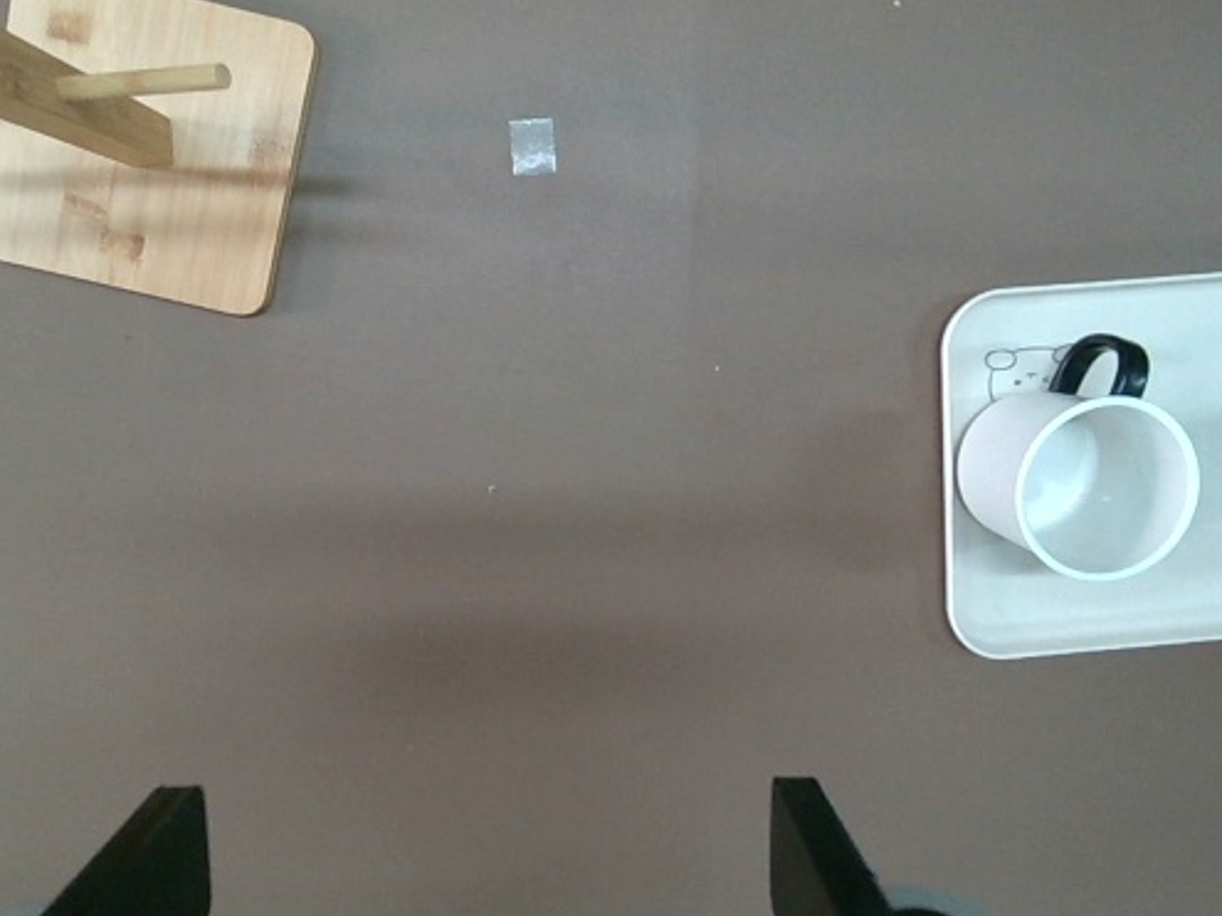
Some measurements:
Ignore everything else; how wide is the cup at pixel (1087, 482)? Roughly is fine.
About 0.10 metres

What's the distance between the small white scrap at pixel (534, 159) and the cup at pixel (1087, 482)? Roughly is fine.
About 0.38 metres

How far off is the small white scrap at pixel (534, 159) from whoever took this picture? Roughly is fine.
About 0.53 metres

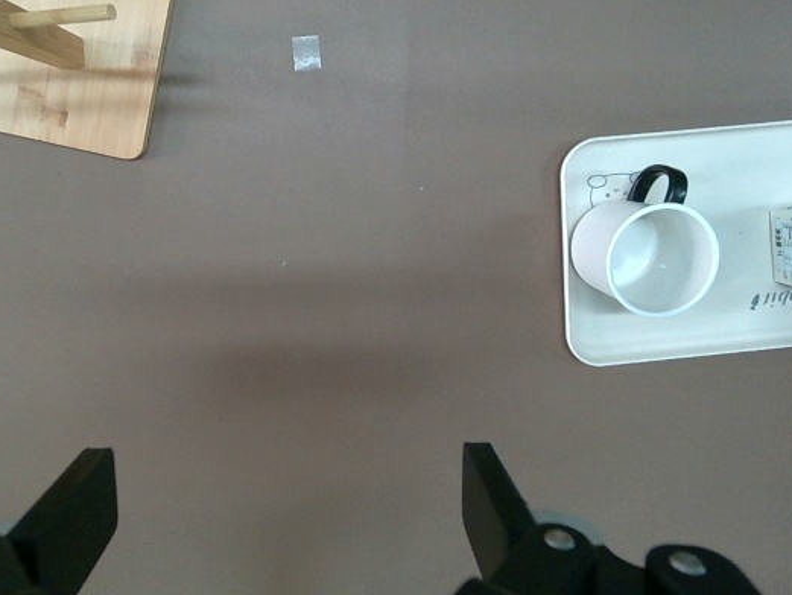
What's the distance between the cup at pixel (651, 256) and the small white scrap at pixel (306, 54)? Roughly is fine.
About 0.38 metres

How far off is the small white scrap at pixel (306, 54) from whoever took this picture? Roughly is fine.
About 0.53 metres

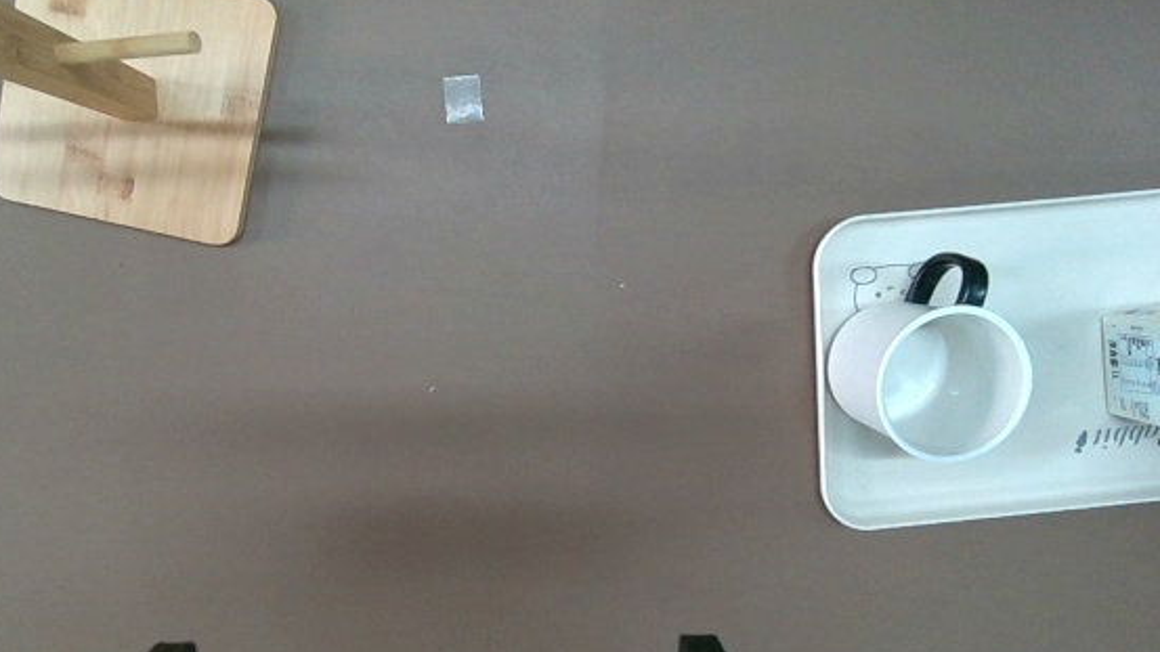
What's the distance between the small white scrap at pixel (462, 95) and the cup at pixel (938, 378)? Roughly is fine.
About 0.38 metres

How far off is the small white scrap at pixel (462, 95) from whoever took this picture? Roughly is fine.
About 0.53 metres

